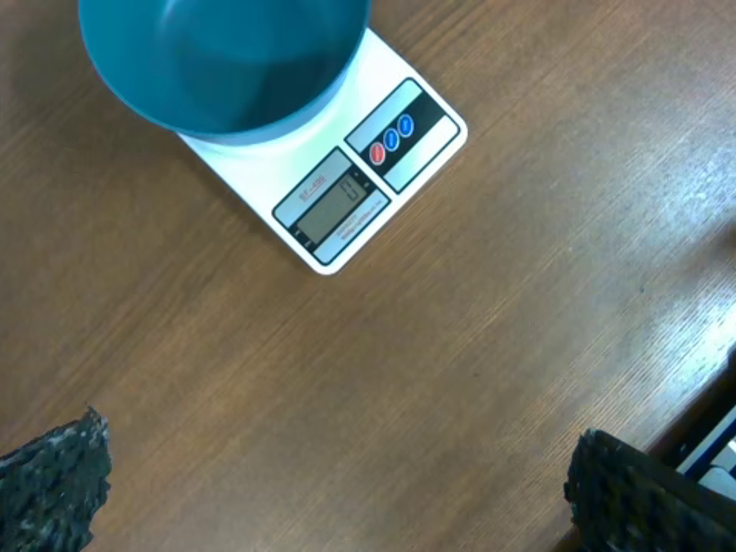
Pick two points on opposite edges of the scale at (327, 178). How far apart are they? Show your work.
Actual size ~ 15.2 cm
Edge pixels: (254, 209), (403, 60)
Size in pixels = sqrt((403 - 254)**2 + (209 - 60)**2) = 211 px
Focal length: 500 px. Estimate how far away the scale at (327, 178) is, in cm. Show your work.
Distance from the camera = focal length * actual size / size in pixels = 500 * 15.2 / 211 = 36.0 cm
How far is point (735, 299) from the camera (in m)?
0.362
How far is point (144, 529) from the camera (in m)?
0.355
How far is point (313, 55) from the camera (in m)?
0.342
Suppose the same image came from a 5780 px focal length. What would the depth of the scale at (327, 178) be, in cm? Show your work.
Distance from the camera = focal length * actual size / size in pixels = 5780 * 15.2 / 211 = 416.4 cm
